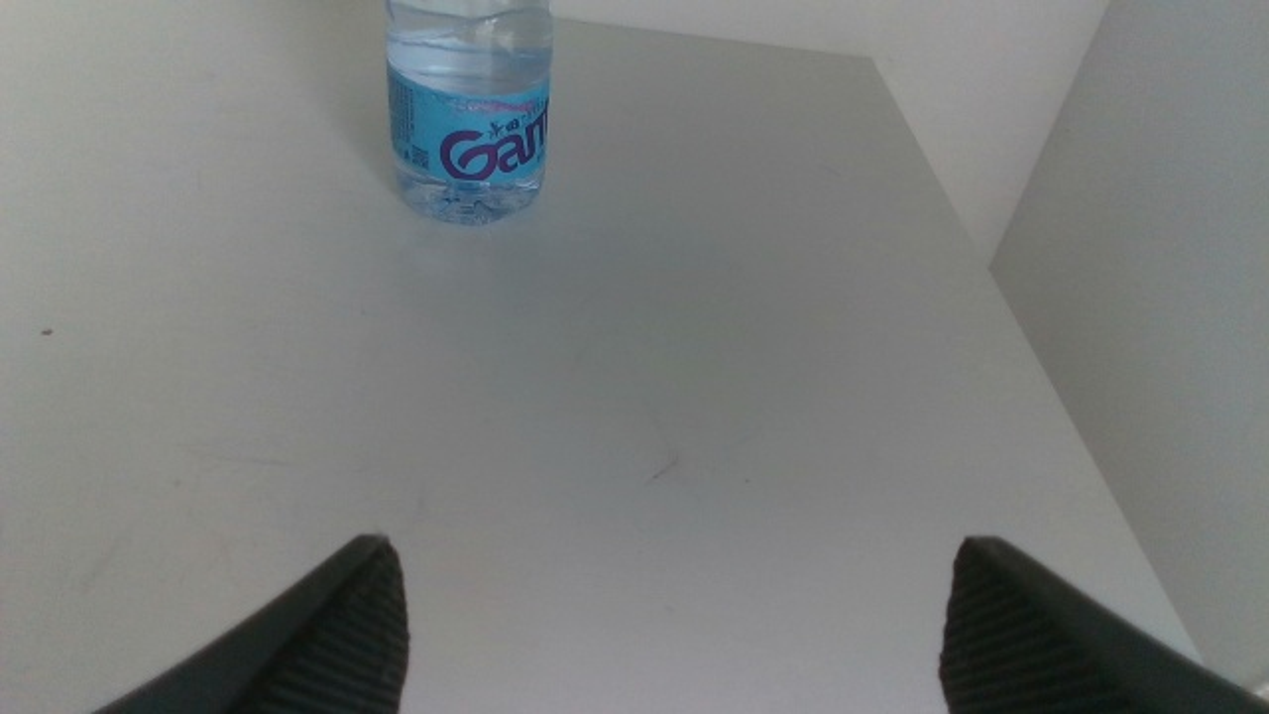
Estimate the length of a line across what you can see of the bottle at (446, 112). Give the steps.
Physical size ≈ 6.3 cm
Endpoints: (389, 112), (546, 112)
Size in the image = 546 − 389 = 157 px
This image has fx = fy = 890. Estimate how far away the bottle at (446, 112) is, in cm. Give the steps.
Distance from the camera = focal length × physical size / size in the image = 890 × 6.3 / 157 = 35.7 cm
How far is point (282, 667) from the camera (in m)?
0.08
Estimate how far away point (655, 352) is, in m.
0.34
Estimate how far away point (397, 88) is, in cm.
35.5
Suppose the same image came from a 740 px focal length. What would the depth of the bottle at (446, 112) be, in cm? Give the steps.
Distance from the camera = focal length × physical size / size in the image = 740 × 6.3 / 157 = 29.7 cm
